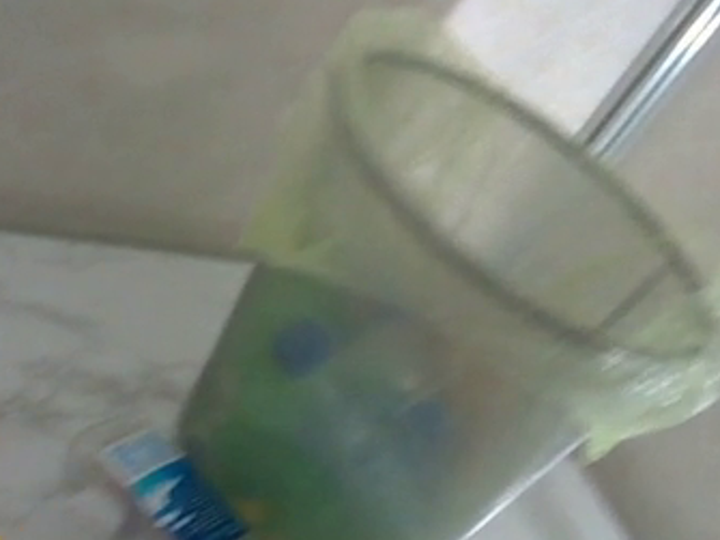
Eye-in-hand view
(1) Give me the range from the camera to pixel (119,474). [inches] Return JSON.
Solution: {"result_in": 19.0}
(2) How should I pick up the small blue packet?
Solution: Pinch it gently by its sides
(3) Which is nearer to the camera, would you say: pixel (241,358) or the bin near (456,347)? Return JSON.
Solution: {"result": "bin near (456,347)"}
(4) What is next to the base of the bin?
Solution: A small blue and white packet
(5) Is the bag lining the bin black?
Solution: No, the bag is a translucent pale yellow-green.
